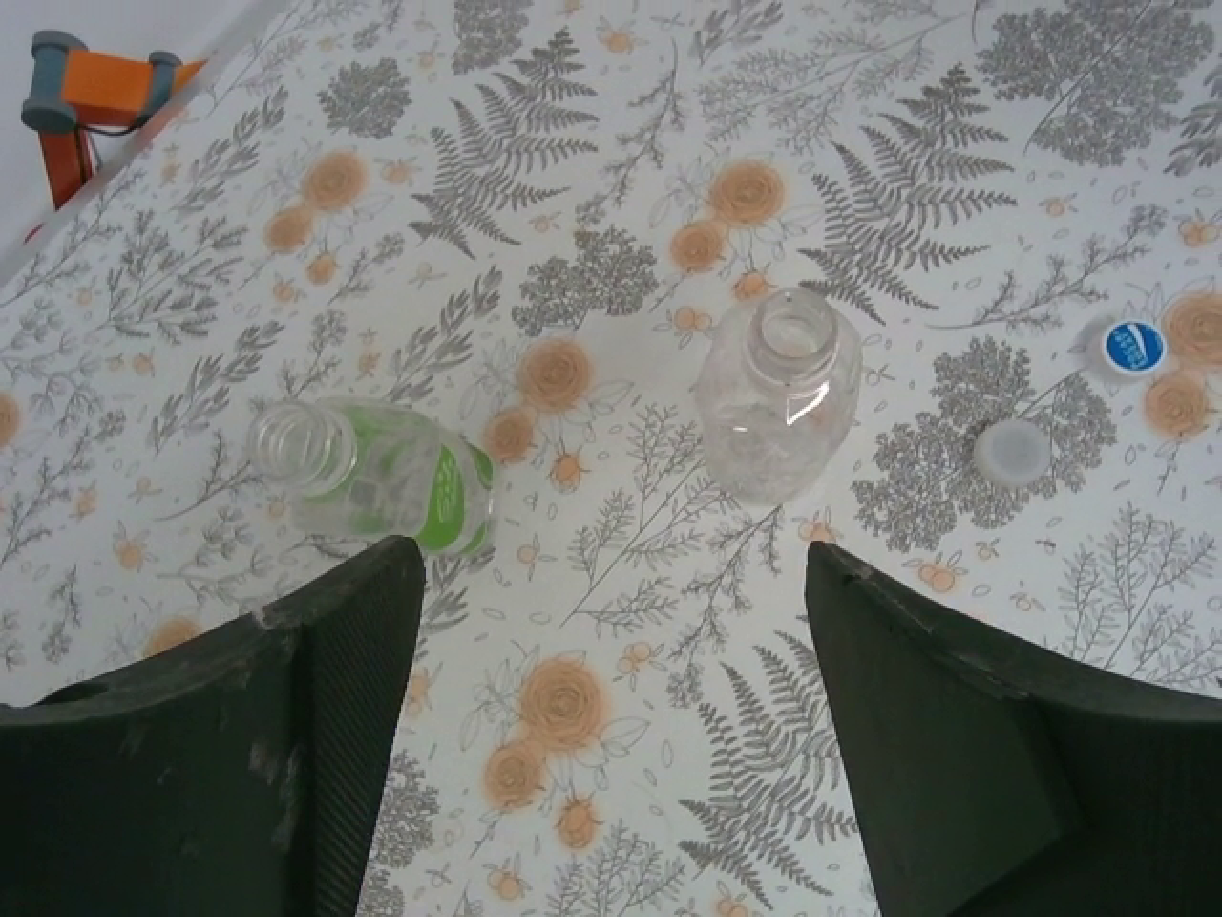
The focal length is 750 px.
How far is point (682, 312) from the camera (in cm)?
40.8
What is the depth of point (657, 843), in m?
0.355
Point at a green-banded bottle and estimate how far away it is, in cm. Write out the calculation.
Position in the image: (371, 472)
Opposite edges: (360, 537), (383, 403)
Apparent size = √((383 − 360)² + (537 − 403)²) = 136 px
Physical size ≈ 5.4 cm
Distance = focal length × physical size / apparent size = 750 × 5.4 / 136 = 29.8 cm
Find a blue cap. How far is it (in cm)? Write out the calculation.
Position in the image: (1131, 348)
Opposite edges: (1100, 348), (1165, 348)
Apparent size = 1165 − 1100 = 65 px
Physical size ≈ 2.9 cm
Distance = focal length × physical size / apparent size = 750 × 2.9 / 65 = 33.5 cm
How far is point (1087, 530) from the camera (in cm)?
35.3
